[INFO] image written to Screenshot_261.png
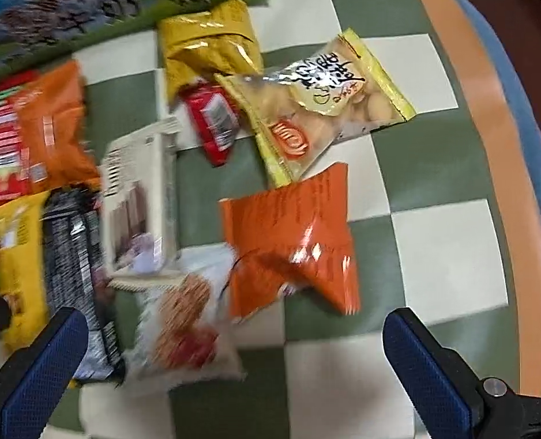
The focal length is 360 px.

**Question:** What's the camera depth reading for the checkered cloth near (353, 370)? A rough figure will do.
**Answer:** 201 millimeters

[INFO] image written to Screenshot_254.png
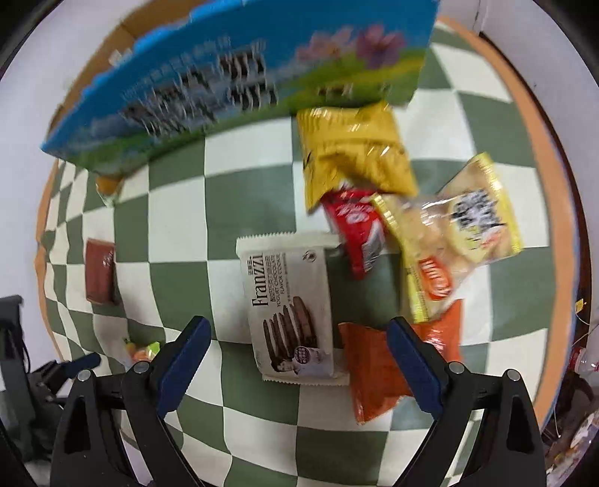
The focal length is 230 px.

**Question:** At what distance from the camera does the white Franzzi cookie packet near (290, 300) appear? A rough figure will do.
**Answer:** 173 millimeters

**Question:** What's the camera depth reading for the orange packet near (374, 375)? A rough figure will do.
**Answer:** 133 millimeters

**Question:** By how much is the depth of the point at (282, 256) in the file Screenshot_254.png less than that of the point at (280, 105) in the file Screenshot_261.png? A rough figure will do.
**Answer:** 49 millimeters

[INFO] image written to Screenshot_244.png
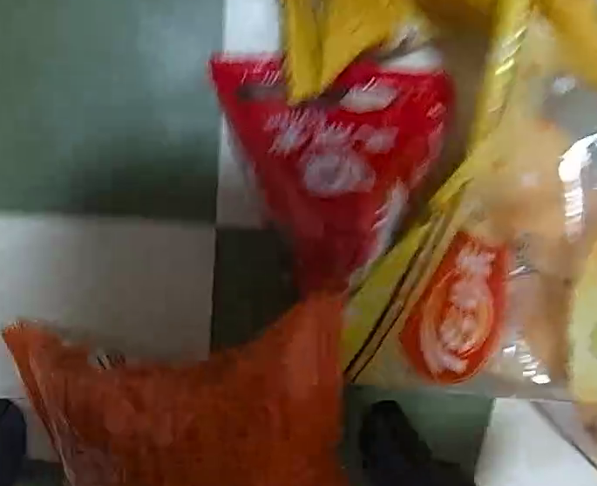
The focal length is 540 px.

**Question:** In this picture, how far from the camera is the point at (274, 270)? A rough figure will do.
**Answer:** 129 millimeters

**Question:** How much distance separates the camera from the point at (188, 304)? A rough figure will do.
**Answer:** 130 millimeters

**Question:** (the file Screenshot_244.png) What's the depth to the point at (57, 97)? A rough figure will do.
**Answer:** 125 millimeters

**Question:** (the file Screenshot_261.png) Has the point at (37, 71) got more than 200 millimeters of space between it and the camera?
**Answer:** yes

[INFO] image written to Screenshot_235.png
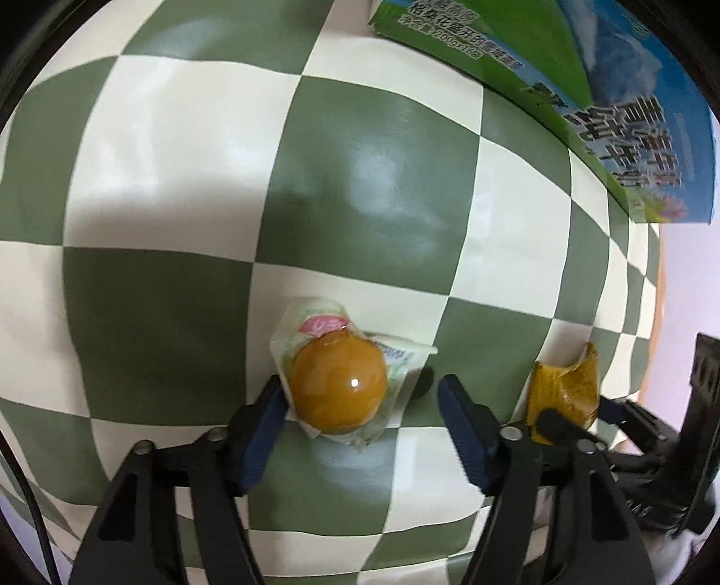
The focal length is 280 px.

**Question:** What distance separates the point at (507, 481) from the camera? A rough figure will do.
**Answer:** 49 millimeters

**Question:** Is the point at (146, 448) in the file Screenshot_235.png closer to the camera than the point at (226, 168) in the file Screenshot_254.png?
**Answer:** yes

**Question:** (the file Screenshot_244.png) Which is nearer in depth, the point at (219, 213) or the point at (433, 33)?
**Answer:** the point at (433, 33)

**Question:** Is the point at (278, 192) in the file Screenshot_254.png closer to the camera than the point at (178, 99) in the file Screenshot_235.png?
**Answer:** no

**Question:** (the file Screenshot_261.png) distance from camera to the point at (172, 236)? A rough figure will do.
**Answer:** 228 millimeters

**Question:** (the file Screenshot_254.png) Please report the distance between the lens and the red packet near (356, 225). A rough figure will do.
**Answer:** 136 millimeters

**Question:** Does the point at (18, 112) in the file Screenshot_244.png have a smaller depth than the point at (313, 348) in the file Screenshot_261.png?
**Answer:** yes

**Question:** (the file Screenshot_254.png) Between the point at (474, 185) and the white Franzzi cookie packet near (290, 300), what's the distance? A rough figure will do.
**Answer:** 159 millimeters

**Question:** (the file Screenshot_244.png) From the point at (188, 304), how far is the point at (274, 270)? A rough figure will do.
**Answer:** 23 millimeters

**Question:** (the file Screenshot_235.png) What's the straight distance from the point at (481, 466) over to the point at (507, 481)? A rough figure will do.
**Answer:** 13 millimeters

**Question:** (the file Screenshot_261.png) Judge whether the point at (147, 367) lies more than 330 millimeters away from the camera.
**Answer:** no

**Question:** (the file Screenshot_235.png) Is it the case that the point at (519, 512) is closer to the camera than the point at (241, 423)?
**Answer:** yes

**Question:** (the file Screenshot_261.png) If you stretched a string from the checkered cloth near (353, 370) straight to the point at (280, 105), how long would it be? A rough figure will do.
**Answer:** 175 millimeters

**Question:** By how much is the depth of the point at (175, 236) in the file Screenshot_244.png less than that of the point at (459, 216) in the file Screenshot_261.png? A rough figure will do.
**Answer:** 88 millimeters

